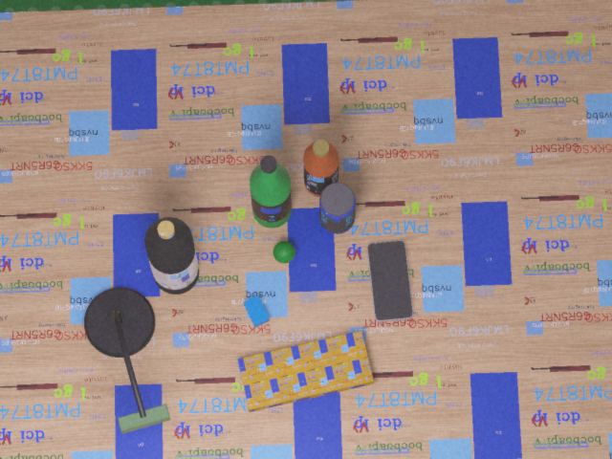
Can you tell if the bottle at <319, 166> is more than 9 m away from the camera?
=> No
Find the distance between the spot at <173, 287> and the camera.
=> Roughly 4.49 m
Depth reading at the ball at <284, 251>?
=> Roughly 4.52 m
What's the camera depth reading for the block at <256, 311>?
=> Roughly 4.51 m
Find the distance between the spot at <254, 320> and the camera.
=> Roughly 4.51 m
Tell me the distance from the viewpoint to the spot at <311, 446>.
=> Roughly 4.46 m
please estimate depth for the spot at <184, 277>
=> Roughly 4.44 m
